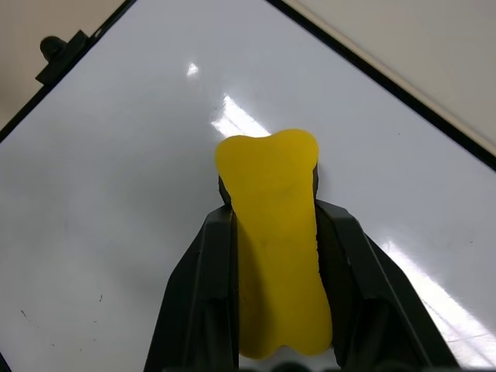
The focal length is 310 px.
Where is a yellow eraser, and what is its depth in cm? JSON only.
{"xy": [266, 172], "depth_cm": 9.1}
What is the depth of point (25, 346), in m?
0.119
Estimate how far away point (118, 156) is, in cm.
12.6
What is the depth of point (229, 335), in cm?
6.5
